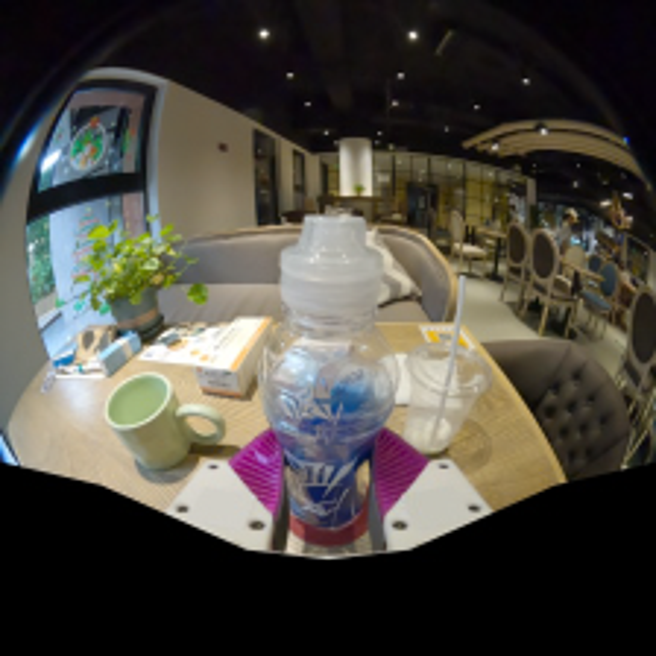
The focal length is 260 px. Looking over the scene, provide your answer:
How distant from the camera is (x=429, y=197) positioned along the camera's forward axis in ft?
16.945

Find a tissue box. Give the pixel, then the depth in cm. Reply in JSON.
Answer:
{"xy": [206, 352], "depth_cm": 35.3}

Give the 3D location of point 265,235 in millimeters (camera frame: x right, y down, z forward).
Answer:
(-372, -524, 1380)

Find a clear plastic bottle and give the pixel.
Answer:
(329, 367)

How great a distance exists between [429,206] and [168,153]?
18.134ft

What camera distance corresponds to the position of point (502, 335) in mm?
1913

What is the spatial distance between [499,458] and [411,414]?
140mm

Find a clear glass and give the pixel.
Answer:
(443, 390)

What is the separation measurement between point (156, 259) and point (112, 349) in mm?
211

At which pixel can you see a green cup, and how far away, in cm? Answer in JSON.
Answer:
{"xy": [150, 420], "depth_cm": 19.4}

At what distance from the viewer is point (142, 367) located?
1.303ft

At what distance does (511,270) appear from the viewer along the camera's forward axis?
2349 mm

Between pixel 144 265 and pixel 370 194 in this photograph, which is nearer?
pixel 144 265

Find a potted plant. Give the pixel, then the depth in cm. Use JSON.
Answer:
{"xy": [124, 273], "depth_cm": 39.6}

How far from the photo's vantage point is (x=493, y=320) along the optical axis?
7.130ft

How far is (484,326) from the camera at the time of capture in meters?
2.078

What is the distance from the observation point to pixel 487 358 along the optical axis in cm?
41.8

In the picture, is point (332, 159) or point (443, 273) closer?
point (443, 273)

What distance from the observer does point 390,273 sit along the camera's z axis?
1150 mm

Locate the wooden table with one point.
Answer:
[60, 440]

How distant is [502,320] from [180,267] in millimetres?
2843

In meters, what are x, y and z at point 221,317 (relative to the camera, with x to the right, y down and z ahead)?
(-0.488, -0.040, 1.079)
